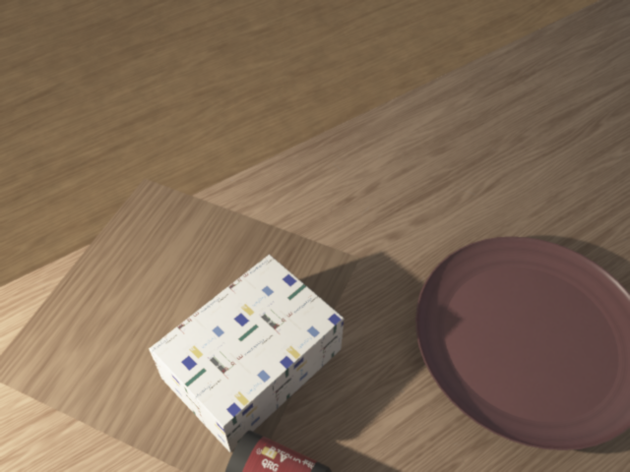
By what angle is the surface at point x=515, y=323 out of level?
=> 0 deg
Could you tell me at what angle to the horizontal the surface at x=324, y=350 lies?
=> 90 deg
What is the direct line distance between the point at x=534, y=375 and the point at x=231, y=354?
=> 32 cm
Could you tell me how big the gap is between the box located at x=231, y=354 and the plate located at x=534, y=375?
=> 8 cm
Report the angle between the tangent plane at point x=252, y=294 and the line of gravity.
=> 90 deg
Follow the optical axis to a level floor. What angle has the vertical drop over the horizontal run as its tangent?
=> 53 deg
